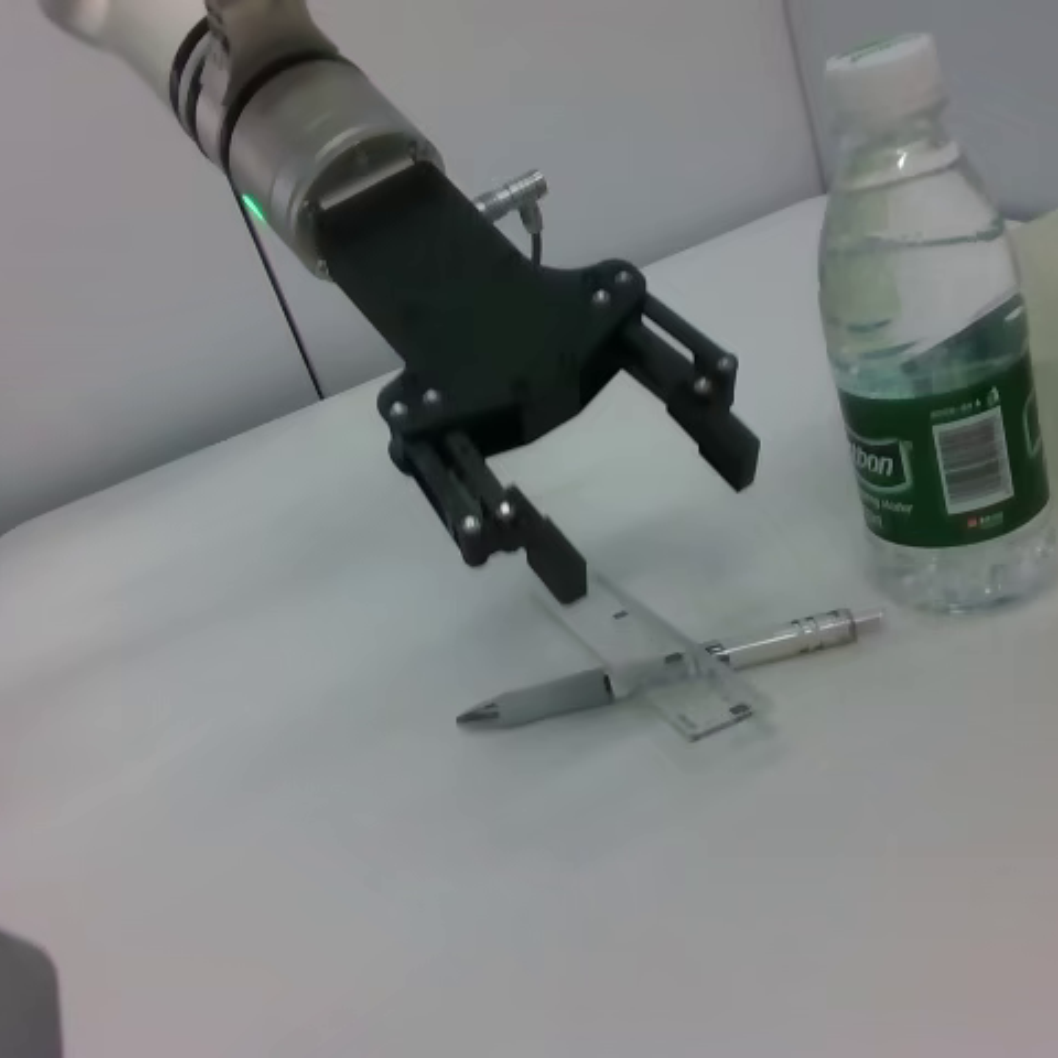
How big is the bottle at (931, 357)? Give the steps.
Actual size ≈ 17.9 cm
Edges: (871, 44), (979, 607)
Size in pixels = √((979 − 871)² + (607 − 44)²) = 573 px
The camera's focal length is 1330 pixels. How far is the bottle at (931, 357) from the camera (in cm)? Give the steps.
Depth = focal length × actual size ÷ size in pixels = 1330 × 17.9 ÷ 573 = 41.5 cm
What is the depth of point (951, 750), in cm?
38.4
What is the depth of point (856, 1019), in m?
0.311
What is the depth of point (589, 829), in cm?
39.8
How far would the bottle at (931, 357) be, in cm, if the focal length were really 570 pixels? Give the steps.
Depth = focal length × actual size ÷ size in pixels = 570 × 17.9 ÷ 573 = 17.8 cm
